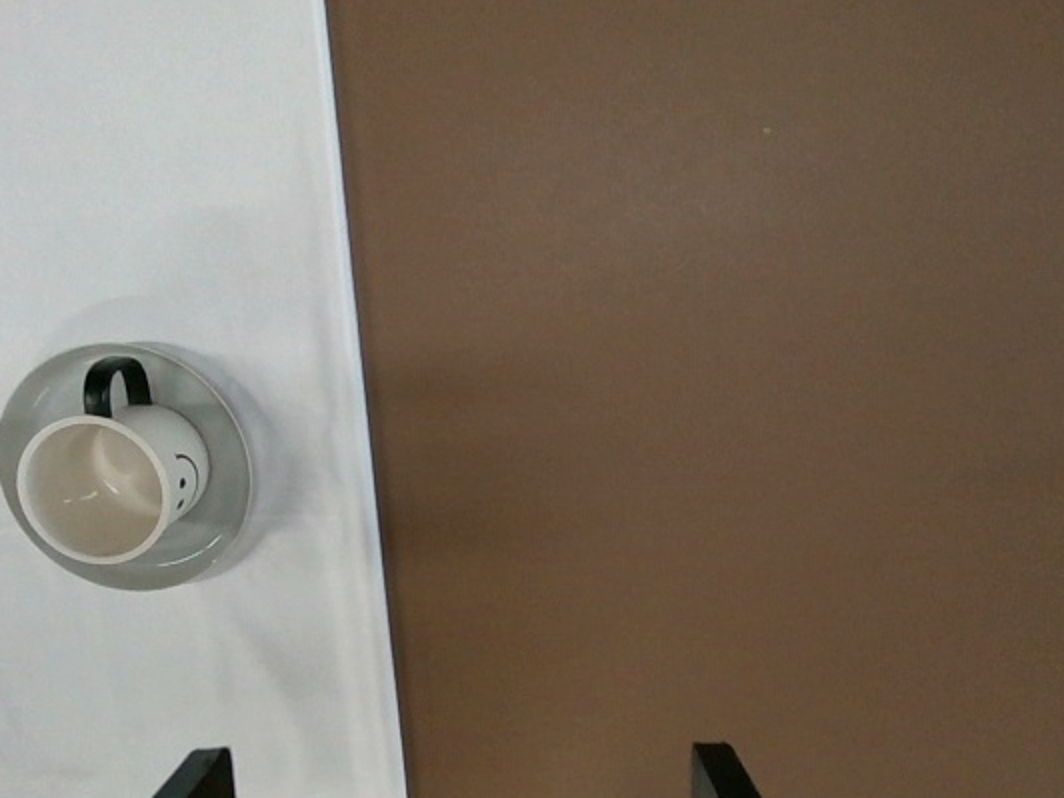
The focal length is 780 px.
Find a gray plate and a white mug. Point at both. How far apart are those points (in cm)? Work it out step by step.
Gray plate: at (197, 543), depth ≈ 58.2 cm
White mug: at (107, 475), depth ≈ 57.1 cm
Gap across the image ≈ 8.1 cm
Depth gap = 58.2 - 57.1 = 1.1 cm
Straight-line distance = √(gap across the image² + depth gap²) = √(8.1² + 1.1²) = 8.2 cm
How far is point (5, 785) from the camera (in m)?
0.643
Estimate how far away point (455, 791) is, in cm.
63.7
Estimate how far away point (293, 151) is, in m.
0.516
